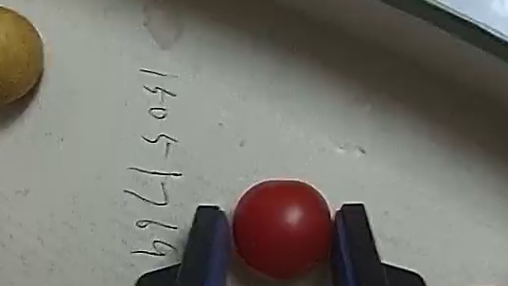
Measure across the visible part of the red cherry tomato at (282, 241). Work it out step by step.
Real size ≈ 2.0 cm
Edges: (282, 180), (282, 278)
Size in pixels = 278 - 180 = 98 px
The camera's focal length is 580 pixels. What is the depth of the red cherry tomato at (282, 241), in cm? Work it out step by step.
Distance = focal length × real size / size in pixels = 580 × 2.0 / 98 = 11.8 cm
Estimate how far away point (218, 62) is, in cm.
14.2
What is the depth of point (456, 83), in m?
0.128
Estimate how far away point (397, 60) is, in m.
0.132
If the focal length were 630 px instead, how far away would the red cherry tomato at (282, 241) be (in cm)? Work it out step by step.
Distance = focal length × real size / size in pixels = 630 × 2.0 / 98 = 12.9 cm
